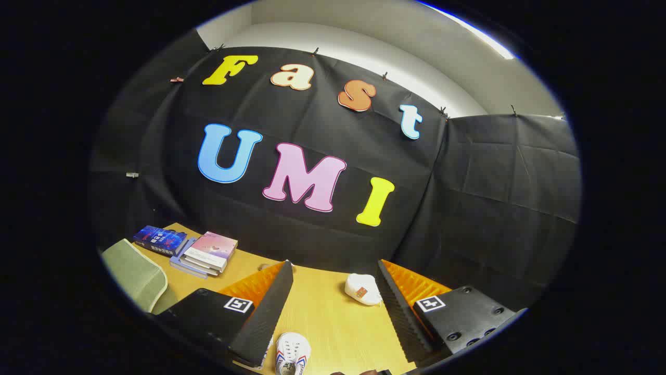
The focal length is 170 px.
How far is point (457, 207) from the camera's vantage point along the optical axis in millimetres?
857

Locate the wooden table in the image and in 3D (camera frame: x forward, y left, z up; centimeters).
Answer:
(333, 312), at (45.6, 1.4, -47.1)

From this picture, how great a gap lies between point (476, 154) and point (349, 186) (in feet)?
2.90

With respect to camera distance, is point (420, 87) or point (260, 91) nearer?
point (260, 91)

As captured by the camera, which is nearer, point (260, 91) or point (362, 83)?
point (260, 91)

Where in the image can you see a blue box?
[158, 239]

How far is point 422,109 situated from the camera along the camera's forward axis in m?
1.01

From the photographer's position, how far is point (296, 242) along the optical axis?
85.7 cm

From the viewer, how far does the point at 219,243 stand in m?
0.56

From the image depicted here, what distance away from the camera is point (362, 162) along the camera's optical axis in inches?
36.07

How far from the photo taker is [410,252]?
99.0 centimetres

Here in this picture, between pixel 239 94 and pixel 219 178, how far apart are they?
571 millimetres

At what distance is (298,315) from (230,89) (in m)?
1.29

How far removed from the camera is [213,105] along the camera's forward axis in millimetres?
655

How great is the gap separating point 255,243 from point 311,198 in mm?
418

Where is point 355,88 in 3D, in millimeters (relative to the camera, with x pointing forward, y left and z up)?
(873, -111, 759)

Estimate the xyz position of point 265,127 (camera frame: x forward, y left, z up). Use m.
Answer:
(0.762, 0.372, 0.393)

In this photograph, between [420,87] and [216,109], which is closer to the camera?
[216,109]

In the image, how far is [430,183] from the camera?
104.4 cm
